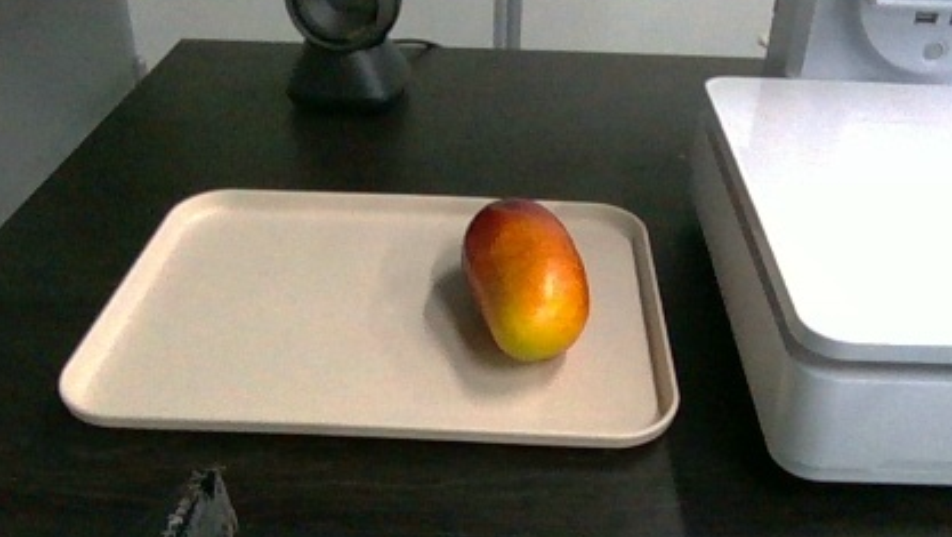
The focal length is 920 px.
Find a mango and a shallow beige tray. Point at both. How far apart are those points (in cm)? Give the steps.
Mango: at (521, 257), depth ~ 46.6 cm
Shallow beige tray: at (277, 309), depth ~ 51.3 cm
Gap in the image plane ~ 13.8 cm
Depth gap = 51.3 - 46.6 = 4.7 cm
Total distance = sqrt(gap in the image plane**2 + depth gap**2) = sqrt(13.8**2 + 4.7**2) = 14.6 cm
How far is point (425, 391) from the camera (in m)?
0.46
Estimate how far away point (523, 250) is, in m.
0.47
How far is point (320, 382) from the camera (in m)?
0.46
